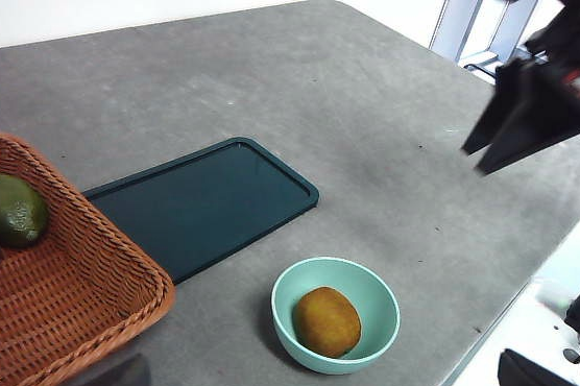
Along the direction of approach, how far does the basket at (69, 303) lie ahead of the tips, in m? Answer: around 0.279 metres
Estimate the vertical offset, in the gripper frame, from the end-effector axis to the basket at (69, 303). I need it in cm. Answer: down by 12.2 centimetres
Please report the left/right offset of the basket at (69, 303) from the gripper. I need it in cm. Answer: left by 23.1 centimetres
